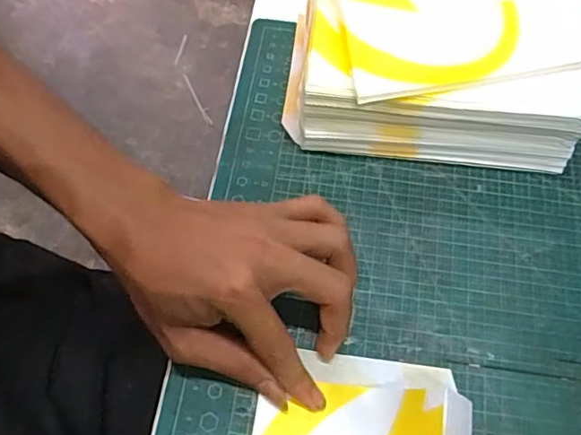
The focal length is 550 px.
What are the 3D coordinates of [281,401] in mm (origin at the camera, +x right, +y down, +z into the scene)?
(-5, 104, 312)

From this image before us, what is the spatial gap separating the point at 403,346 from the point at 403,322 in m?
0.01

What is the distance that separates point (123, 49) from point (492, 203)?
3.926ft

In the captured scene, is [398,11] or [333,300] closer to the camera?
[333,300]

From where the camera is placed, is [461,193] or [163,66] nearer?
[461,193]

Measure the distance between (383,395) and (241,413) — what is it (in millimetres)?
81

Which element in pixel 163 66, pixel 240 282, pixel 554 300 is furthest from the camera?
pixel 163 66

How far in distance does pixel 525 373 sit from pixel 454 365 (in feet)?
0.14

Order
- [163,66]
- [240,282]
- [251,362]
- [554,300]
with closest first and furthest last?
[240,282] → [251,362] → [554,300] → [163,66]

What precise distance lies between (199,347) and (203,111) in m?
1.01

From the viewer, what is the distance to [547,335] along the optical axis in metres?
0.33

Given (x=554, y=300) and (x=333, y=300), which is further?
(x=554, y=300)

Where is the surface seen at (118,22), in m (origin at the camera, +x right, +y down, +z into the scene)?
(-0.445, -0.505, 1.417)

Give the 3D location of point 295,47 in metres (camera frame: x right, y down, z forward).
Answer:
(0.004, -0.129, 0.413)

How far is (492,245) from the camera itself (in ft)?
1.16

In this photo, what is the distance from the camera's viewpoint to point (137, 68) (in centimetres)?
132.1

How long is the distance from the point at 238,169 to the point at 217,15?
1.11m

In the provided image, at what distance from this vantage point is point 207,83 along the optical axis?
1286mm

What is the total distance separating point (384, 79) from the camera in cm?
33.3

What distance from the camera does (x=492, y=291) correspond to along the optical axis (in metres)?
0.34

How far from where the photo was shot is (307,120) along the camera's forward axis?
0.36 metres

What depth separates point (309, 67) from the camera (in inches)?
13.26

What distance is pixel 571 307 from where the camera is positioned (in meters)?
0.34
